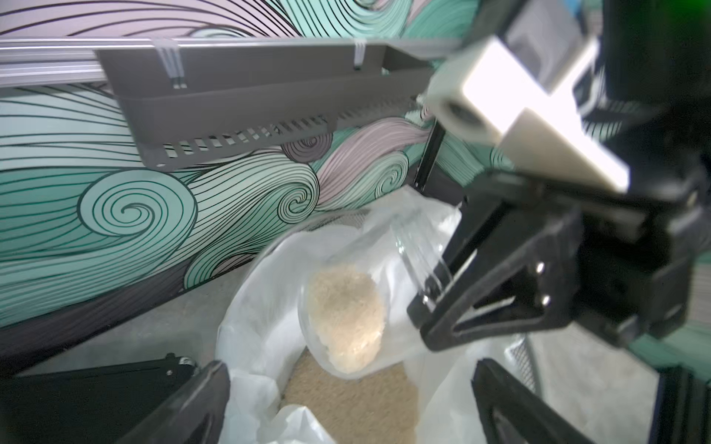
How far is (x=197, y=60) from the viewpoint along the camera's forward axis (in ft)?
0.945

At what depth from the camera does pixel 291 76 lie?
1.216ft

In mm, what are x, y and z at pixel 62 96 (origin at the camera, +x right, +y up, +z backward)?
(-312, 133, -268)

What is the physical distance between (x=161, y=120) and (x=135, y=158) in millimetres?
202

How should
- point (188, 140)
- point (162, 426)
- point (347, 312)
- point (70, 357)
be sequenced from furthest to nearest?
point (70, 357)
point (188, 140)
point (347, 312)
point (162, 426)

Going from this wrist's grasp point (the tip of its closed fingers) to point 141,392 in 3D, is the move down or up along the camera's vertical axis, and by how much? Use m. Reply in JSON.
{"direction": "down", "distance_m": 0.157}

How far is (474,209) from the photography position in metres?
0.147

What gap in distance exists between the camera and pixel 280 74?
35.8 centimetres

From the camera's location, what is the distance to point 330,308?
17.9 centimetres

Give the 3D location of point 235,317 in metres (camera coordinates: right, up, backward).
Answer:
(-0.099, -0.073, -0.213)

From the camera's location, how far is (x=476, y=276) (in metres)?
0.119

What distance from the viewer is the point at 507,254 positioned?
0.114 meters

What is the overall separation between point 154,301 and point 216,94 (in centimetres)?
45.4

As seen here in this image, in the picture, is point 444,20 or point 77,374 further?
point 444,20

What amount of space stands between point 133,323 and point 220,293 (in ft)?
0.472

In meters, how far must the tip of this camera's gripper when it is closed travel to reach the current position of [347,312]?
0.079

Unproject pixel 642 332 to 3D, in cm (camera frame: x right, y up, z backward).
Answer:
(13.4, -4.6, -11.4)

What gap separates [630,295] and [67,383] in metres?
0.567

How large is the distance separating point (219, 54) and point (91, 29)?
0.377ft

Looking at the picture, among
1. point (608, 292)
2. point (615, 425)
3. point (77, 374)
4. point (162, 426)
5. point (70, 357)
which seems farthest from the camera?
point (615, 425)

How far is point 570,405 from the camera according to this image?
458mm

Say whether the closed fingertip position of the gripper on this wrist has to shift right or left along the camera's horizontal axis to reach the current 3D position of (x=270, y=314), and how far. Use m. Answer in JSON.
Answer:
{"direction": "left", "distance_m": 0.086}

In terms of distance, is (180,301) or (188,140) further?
(180,301)

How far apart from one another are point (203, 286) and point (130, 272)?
4.78 inches

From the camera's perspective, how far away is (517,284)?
0.130 meters

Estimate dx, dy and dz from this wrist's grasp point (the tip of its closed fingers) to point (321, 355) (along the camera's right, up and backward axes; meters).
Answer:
(-0.020, -0.033, -0.077)

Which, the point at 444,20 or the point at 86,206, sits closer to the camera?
the point at 86,206
